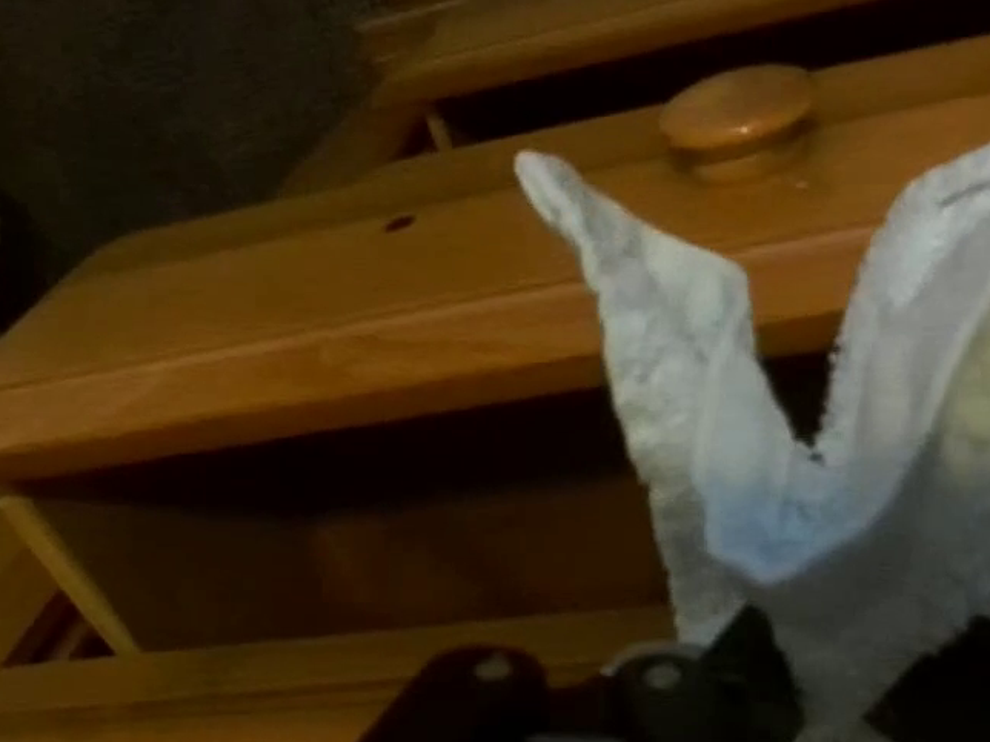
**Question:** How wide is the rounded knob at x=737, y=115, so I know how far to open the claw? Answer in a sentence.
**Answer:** I'd say 3.9 centimeters.

